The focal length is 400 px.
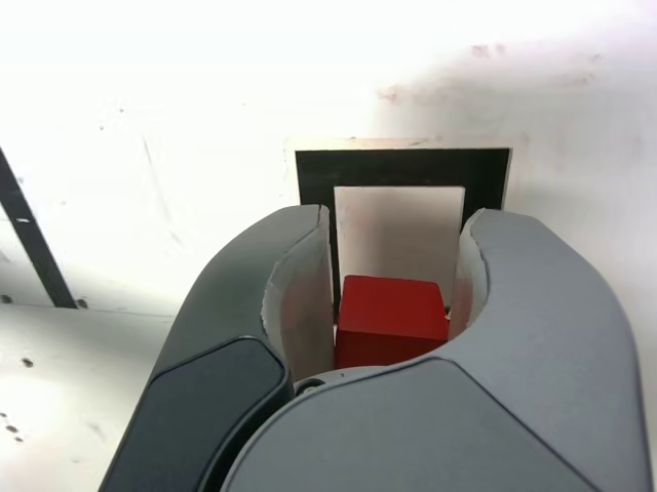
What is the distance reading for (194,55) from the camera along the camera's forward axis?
0.179m

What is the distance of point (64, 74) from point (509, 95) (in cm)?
20.8

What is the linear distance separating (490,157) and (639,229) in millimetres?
77

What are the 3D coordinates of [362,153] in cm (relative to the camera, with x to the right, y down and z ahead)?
(1.7, -4.4, 18.7)

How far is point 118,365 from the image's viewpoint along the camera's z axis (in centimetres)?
30.3

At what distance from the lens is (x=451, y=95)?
6.61 inches

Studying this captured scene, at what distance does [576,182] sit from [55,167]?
0.267m

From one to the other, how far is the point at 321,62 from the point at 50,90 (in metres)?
0.140

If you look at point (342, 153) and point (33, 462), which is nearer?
point (342, 153)

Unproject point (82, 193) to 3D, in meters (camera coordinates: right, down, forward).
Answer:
(-0.139, -0.031, 0.228)

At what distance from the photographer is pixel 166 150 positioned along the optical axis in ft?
0.672

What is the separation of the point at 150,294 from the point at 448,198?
0.193 meters

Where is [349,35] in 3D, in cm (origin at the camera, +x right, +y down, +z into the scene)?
(1.0, -8.7, 16.4)

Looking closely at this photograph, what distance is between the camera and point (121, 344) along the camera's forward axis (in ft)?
0.949

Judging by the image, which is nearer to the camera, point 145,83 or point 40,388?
point 145,83

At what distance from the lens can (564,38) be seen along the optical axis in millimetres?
151

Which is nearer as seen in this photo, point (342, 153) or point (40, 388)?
point (342, 153)

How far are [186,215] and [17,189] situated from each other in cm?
10.8

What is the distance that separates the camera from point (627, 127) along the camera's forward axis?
16.2 cm

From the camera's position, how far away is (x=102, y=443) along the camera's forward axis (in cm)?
36.5

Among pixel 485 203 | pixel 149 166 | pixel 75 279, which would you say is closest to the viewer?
pixel 485 203

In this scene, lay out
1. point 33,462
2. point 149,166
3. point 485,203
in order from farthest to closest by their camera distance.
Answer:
1. point 33,462
2. point 149,166
3. point 485,203

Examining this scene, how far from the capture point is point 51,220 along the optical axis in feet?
0.799
